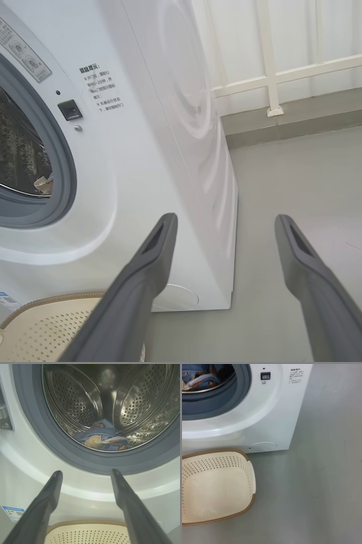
How far is the point at column 31, row 238 from me, looking through this camera? The point at column 31, row 238 lies at roughly 46.5cm from the camera.
How far off is the white railing at column 349, row 56 from whoever took this picture? The distance from the camera to the white railing at column 349, row 56 is 82.5cm.
What's the camera's distance to the point at column 220, row 98? From the viewpoint of this photo, the point at column 220, row 98 is 102.5cm away.
Work out how far the point at column 256, row 94 is from the camera's viewpoint. The depth of the point at column 256, row 94 is 97.9cm.
the depth at the point at column 255, row 110? From the lens, the point at column 255, row 110 is about 102.8cm away.
how far away is the point at column 274, row 127 from the camera in this shot From the viewpoint of this photo, the point at column 274, row 127 is 90.7cm away.
